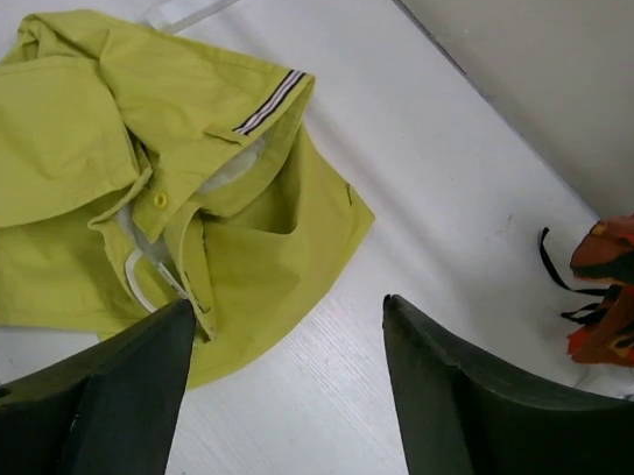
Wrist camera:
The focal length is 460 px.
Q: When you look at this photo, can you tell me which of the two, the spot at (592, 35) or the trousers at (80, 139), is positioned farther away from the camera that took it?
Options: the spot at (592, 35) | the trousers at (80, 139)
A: the spot at (592, 35)
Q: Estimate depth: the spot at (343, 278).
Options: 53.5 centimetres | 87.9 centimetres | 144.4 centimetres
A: 53.5 centimetres
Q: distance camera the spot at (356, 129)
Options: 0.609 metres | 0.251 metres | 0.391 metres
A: 0.609 metres
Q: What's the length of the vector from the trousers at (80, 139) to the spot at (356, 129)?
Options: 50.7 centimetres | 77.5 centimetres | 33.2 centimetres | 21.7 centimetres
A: 33.2 centimetres
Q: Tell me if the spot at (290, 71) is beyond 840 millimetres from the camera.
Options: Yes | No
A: No
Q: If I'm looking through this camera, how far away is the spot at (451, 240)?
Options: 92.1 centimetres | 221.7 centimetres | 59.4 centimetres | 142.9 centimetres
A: 59.4 centimetres
